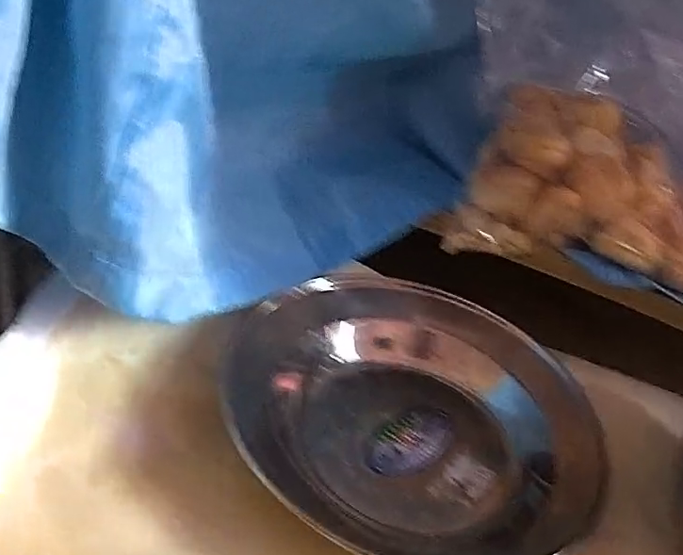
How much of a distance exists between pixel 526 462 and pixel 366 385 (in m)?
0.074

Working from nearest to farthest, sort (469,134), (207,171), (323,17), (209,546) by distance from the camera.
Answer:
(209,546) → (207,171) → (323,17) → (469,134)

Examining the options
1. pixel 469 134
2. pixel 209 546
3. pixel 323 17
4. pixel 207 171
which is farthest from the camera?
pixel 469 134

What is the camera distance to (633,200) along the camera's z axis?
0.968ft

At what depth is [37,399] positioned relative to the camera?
0.228 m

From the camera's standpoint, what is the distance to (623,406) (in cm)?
31.5

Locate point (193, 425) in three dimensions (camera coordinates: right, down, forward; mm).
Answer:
(-54, 54, 249)

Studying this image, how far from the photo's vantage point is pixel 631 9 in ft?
1.030

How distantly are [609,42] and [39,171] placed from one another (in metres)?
0.270

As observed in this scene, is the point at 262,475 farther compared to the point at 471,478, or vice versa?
the point at 471,478

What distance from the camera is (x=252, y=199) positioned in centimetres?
29.6

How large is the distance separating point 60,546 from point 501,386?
7.71 inches

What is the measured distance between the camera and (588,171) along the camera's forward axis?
0.961ft

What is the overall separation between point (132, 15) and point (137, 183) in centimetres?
5.1

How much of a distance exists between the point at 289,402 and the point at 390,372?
5.7 cm

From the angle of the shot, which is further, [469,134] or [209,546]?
[469,134]

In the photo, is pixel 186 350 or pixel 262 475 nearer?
pixel 262 475

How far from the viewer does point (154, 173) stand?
20.8 cm

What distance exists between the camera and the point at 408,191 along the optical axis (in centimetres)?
32.1

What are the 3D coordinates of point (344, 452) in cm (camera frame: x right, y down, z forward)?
(0.2, 6.6, 26.1)

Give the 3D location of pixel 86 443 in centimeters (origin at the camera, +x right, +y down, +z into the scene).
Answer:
(-8.9, 5.7, 23.0)

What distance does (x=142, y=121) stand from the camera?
0.196 metres

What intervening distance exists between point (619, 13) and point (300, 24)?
0.162m
